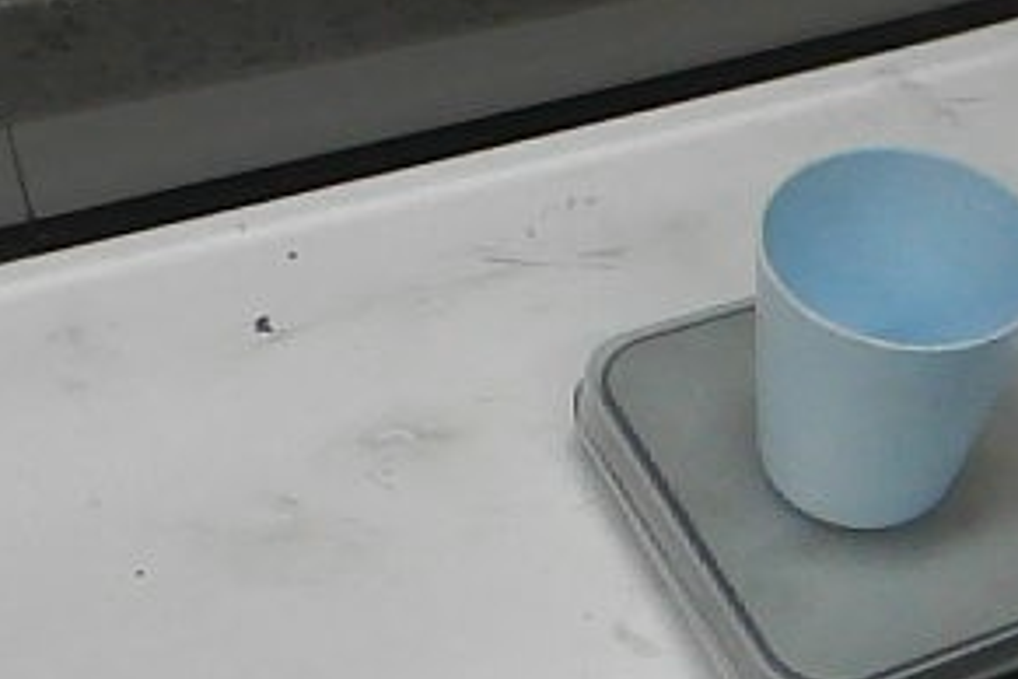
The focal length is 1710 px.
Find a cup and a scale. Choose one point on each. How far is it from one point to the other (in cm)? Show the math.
Cup: at (907, 264), depth ~ 46.9 cm
Scale: at (1005, 677), depth ~ 47.2 cm
Gap across the image ~ 11.6 cm
Depth gap = 47.2 - 46.9 = 0.3 cm
Straight-line distance = sqrt(gap across the image**2 + depth gap**2) = sqrt(11.6**2 + 0.3**2) = 11.6 cm
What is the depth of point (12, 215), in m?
0.577
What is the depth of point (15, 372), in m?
0.550
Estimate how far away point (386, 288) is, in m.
0.587
